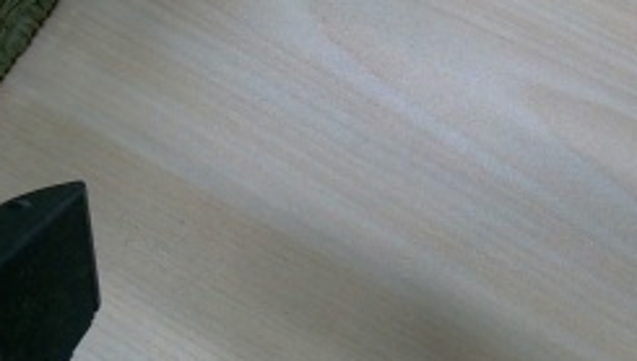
Give the depth of the spot at pixel (529, 58) relative to the camera.
(a) 6.1 in
(b) 3.3 in
Answer: a
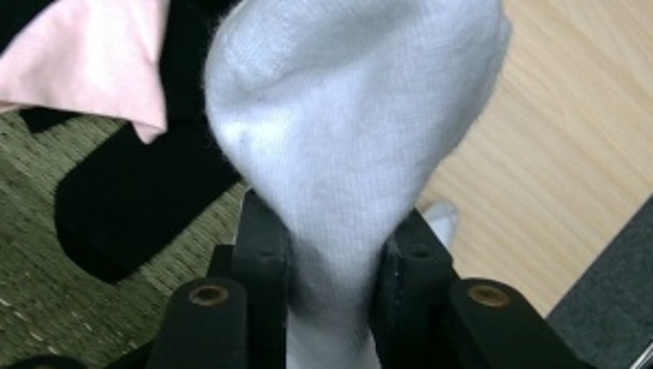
Give the depth of the white sock near (343, 127) relative to the camera.
(a) 5.8 in
(b) 3.3 in
Answer: b
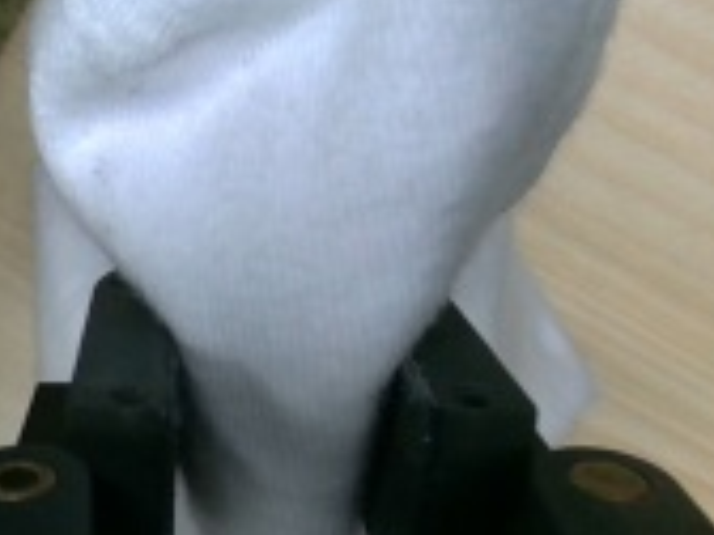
Give the depth of the pale blue-white sock near (325, 91) relative to the camera.
(a) 3.2 in
(b) 2.0 in
Answer: a
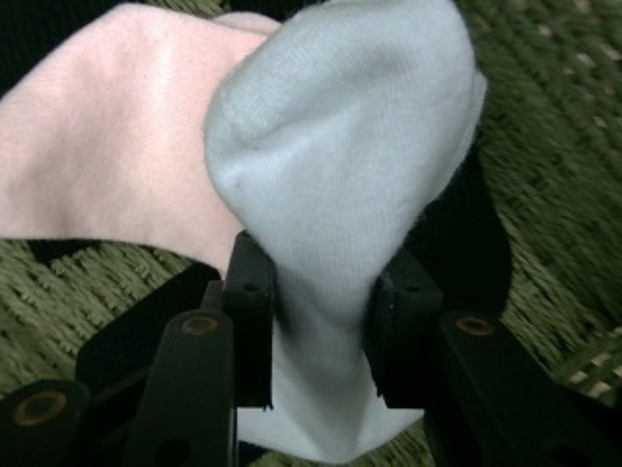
Give the depth of the pale blue ribbed sock near (343, 154) relative to the camera.
(a) 3.2 in
(b) 5.6 in
(c) 9.6 in
Answer: a
